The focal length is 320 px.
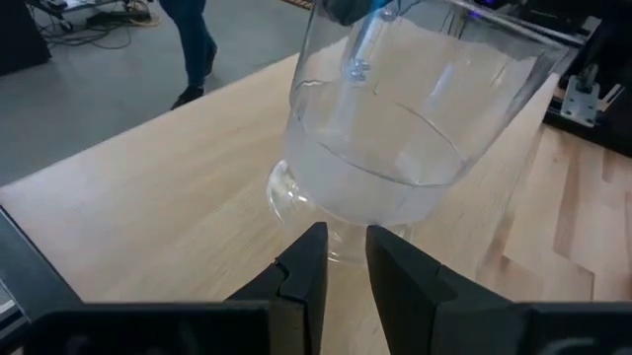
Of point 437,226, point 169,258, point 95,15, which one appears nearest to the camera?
point 169,258

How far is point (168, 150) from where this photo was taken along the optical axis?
175mm

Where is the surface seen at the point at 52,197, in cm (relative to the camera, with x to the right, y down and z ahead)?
(-12.2, 0.8, 14.5)

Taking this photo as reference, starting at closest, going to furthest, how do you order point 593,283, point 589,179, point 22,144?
point 593,283 < point 589,179 < point 22,144

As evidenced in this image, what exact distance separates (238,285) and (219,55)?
98.42 inches

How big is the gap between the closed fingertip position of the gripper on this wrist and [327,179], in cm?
4.0

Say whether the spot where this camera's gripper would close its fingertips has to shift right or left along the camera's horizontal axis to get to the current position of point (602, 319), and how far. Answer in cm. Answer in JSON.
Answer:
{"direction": "right", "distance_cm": 2.2}

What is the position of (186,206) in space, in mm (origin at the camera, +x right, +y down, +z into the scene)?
(-63, 12, 152)

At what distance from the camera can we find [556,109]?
54.3 cm

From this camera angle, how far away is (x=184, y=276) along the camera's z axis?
0.13 m

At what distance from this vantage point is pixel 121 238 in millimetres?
136

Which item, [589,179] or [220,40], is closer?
[589,179]

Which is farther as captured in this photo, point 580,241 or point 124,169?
point 580,241

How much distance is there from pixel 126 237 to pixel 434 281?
0.421 ft

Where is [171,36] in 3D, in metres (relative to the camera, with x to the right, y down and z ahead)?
(-1.135, -1.107, 2.441)

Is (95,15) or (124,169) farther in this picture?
(95,15)

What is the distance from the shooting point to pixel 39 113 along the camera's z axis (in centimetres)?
165.4

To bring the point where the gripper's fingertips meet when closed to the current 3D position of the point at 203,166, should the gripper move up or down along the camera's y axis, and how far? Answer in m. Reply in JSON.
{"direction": "up", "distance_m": 0.027}

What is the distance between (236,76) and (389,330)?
228.5cm

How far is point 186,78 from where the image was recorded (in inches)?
81.56

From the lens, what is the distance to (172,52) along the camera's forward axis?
2.28 meters

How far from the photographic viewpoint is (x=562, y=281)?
1.057ft

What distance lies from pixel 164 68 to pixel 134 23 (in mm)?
773

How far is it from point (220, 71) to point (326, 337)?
2311mm

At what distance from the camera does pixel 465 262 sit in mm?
153

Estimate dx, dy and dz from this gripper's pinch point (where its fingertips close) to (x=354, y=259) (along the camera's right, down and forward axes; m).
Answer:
(0.006, 0.016, 0.033)

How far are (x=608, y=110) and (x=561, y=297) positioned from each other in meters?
0.38
